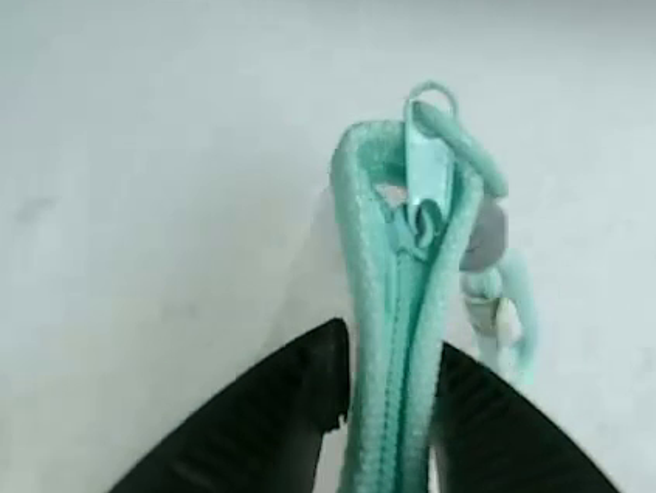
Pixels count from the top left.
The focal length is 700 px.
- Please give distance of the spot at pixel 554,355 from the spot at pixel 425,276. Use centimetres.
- Roughly 17.0 cm.
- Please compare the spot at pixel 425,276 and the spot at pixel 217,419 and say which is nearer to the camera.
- Closer: the spot at pixel 217,419
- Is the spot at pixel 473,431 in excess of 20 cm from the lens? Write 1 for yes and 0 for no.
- 0
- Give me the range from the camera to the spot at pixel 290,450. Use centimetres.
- It's 10.6 cm away.
